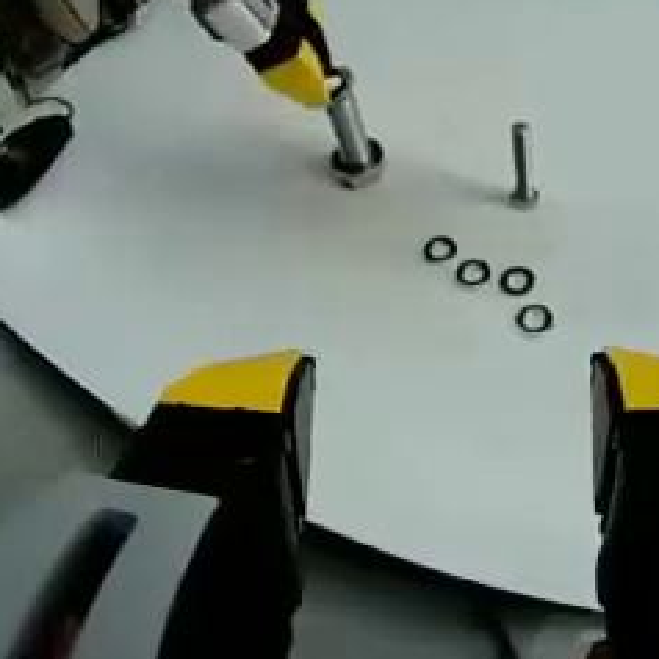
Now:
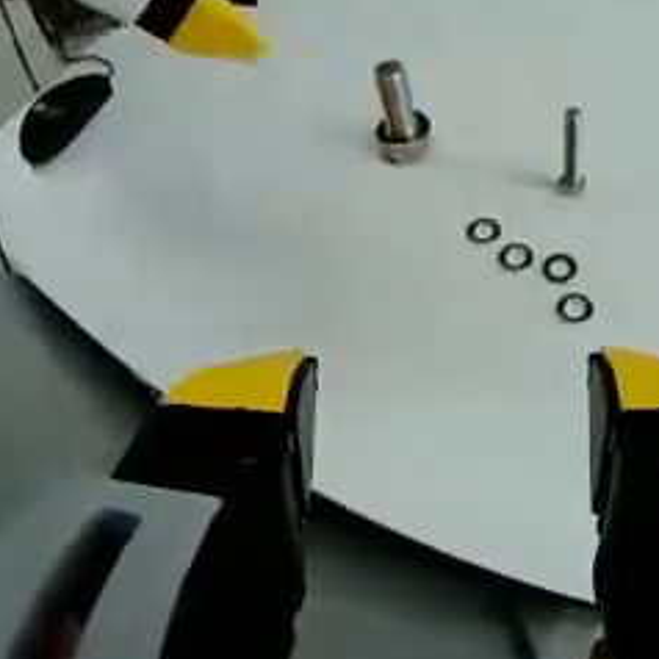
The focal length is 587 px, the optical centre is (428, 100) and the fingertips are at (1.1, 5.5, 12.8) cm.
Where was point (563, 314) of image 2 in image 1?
[523, 325]
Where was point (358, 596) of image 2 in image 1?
[340, 609]
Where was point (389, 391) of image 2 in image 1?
[366, 409]
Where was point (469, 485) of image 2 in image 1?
[444, 498]
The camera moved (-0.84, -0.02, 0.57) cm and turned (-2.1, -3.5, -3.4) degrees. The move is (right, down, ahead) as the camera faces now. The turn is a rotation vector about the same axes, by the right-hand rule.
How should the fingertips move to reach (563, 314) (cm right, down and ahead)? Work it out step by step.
Same point in image 1: (523, 325)
Lens distortion: too large to triangulate
Estimated depth ~ 27.6 cm
Right of the camera ~ 6.8 cm
Down from the camera ~ 10.8 cm
Offset = (right, down, depth) - fingertips = (6.8, 10.8, 27.6) - (1.1, 5.5, 12.8) = (5.7, 5.3, 14.8) cm
Between the fingers? no
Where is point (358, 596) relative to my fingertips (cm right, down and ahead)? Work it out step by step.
Same point in image 1: (340, 609)
Lens distortion: too large to triangulate
Estimated depth ~ 18.2 cm
Right of the camera ~ -3.0 cm
Down from the camera ~ 21.2 cm
Offset = (right, down, depth) - fingertips = (-3.0, 21.2, 18.2) - (1.1, 5.5, 12.8) = (-4.1, 15.7, 5.4) cm
Between the fingers? no
